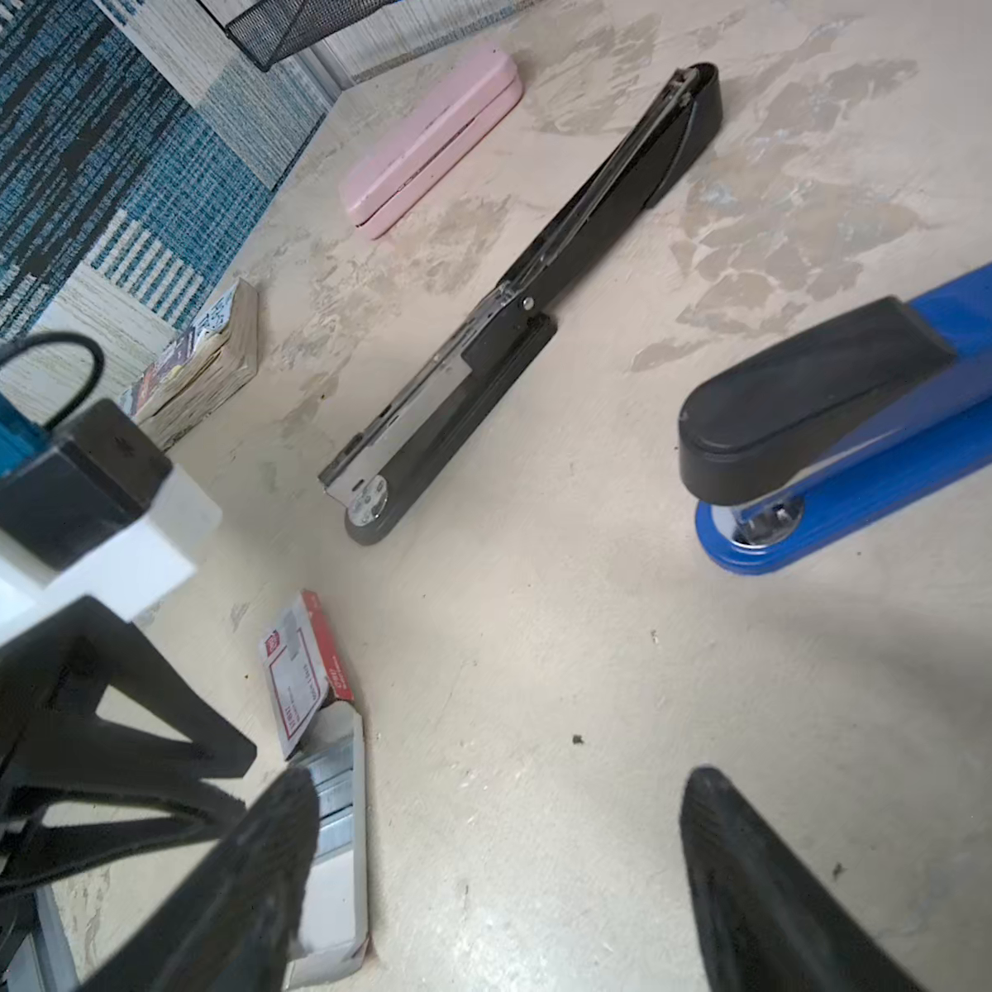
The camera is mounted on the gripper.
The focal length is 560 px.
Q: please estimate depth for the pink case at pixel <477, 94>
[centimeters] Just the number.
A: 41.1
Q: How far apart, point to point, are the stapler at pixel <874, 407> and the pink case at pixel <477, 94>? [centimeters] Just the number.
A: 38.8
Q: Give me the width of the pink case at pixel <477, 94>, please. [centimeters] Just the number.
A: 5.2
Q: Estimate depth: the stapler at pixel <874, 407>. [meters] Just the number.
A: 0.138
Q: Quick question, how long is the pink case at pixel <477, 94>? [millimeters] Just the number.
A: 159
